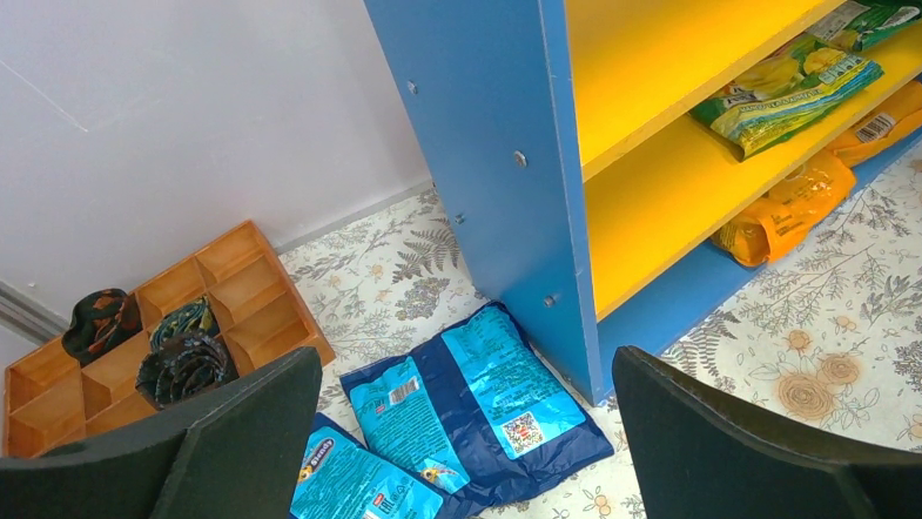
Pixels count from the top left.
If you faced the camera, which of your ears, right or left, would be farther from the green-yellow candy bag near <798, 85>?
right
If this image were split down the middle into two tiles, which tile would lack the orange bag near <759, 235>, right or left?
left
